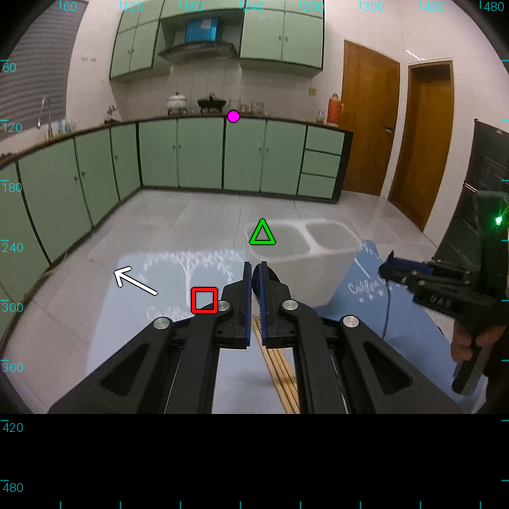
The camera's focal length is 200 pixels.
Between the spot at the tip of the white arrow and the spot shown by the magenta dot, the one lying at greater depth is the spot shown by the magenta dot.
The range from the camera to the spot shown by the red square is 27.0 cm.
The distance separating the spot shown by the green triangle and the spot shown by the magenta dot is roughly 158.9 cm.
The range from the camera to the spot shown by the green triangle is 25.0 cm.
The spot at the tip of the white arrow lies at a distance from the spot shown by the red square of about 18.0 cm.
